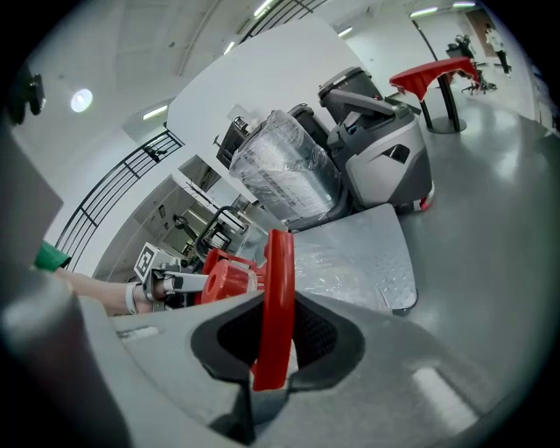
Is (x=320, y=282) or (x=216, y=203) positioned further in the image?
(x=216, y=203)

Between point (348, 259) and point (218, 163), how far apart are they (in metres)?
3.804

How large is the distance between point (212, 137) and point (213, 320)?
12.196ft

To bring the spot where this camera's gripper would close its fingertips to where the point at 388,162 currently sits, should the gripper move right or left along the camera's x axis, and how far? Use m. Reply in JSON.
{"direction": "right", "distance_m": 0.594}

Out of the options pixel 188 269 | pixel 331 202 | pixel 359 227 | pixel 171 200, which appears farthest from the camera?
pixel 171 200

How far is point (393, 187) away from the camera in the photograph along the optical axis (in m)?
0.653

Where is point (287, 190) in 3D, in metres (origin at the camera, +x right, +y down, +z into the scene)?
(0.052, -0.311, 1.027)

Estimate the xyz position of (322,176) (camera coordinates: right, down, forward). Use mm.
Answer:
(317, -406, 947)

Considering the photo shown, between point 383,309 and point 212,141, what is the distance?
3.947 meters

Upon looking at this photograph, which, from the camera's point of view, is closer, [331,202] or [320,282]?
[320,282]

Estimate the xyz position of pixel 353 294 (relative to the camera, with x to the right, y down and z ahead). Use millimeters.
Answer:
(363, 327, 583)

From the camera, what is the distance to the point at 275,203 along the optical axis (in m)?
1.212

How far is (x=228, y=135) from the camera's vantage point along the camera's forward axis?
82.38 inches

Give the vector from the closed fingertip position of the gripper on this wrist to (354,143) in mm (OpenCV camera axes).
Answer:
(392, -500, 463)

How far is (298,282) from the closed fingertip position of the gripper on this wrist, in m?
0.845

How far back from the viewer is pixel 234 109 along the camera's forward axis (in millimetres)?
1588

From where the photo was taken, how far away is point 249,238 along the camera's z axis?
112.4cm

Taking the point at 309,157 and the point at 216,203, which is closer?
the point at 309,157

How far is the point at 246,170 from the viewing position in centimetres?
101.6

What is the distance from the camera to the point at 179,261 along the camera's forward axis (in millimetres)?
236

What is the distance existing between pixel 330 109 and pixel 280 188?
1.051 m

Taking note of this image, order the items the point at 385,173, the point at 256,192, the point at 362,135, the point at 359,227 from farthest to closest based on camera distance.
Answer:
the point at 256,192 → the point at 359,227 → the point at 385,173 → the point at 362,135

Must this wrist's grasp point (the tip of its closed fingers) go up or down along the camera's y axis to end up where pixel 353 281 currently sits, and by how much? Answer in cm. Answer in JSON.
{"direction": "down", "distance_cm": 21.9}

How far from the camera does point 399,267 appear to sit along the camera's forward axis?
49.3 cm

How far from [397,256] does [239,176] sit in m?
1.260

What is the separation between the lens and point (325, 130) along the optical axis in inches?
52.89

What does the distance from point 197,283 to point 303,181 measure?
928 mm
